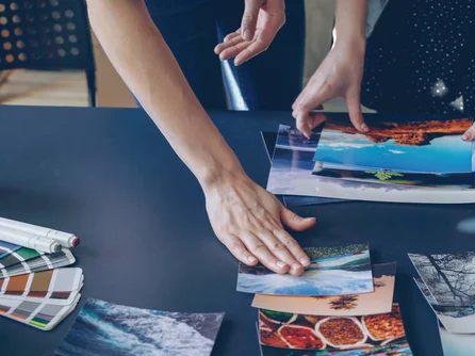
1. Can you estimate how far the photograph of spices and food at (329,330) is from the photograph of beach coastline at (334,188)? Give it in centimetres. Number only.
25.7
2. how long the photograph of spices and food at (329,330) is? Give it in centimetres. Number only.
15.4
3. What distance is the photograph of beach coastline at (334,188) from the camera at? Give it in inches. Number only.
51.2
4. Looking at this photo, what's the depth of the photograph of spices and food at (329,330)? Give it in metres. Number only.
1.093
